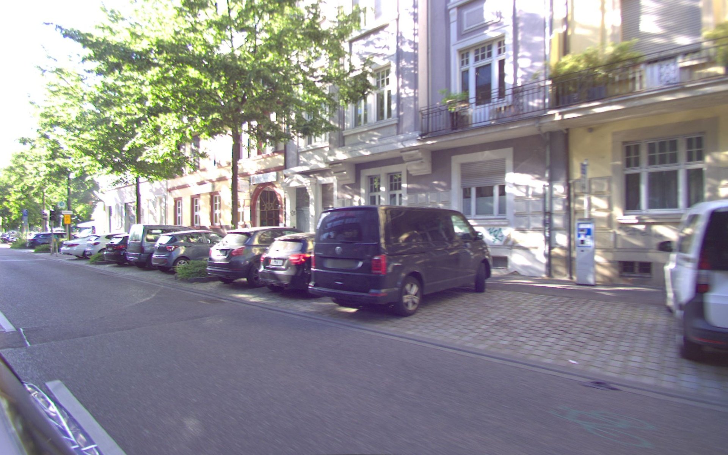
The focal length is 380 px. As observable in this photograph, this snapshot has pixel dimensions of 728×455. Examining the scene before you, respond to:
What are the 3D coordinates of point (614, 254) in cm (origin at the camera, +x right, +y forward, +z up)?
(664, 980, -72)

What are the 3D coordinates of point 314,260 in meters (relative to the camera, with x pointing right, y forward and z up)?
(-0.82, 7.13, -0.63)

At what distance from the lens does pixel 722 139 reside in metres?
8.53

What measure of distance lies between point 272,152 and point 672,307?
62.3ft

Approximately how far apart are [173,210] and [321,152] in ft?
52.6

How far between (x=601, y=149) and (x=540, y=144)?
1.56 metres

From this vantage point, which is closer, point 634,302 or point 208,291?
point 634,302

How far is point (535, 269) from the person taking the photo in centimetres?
1106

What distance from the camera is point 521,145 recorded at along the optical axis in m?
11.5

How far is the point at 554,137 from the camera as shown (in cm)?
1084

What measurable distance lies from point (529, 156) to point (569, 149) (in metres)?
1.07

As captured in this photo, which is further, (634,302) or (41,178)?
(41,178)

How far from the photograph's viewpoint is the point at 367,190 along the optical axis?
15.7 meters

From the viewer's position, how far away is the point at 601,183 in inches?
395

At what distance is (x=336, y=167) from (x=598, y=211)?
368 inches

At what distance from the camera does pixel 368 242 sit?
20.4ft

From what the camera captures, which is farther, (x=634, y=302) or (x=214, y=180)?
(x=214, y=180)

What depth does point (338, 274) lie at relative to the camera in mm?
6571

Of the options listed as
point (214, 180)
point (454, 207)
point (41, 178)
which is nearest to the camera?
point (454, 207)

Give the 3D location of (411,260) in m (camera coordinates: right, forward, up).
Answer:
(0.93, 6.57, -0.58)

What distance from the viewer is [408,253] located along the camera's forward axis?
649cm

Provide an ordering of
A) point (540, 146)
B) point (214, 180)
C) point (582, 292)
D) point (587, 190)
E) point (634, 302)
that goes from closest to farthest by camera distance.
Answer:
point (634, 302), point (582, 292), point (587, 190), point (540, 146), point (214, 180)

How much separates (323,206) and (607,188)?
36.4 ft
